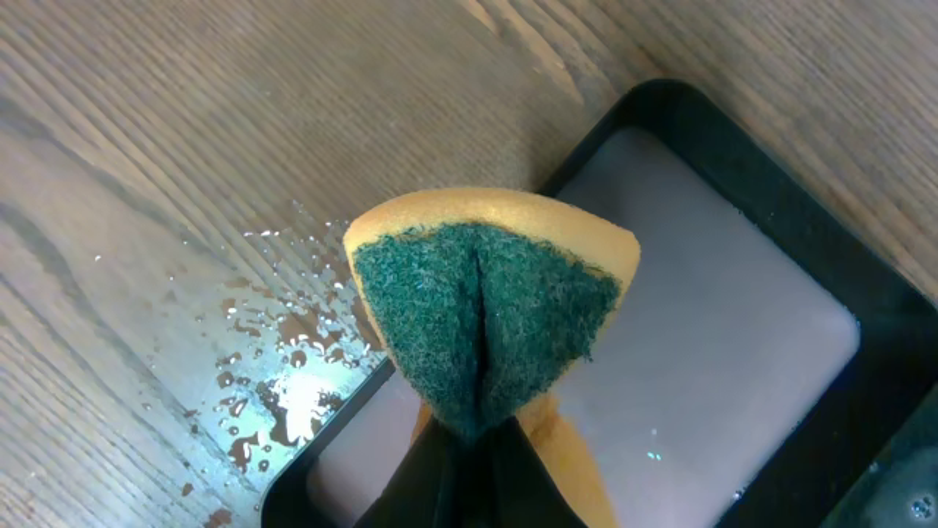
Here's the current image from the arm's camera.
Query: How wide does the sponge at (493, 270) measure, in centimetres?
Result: 4.5 cm
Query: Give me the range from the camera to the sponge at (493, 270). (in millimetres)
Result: 83 mm
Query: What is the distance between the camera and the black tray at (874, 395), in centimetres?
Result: 22.0 cm
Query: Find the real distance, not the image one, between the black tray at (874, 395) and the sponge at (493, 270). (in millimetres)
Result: 237 mm
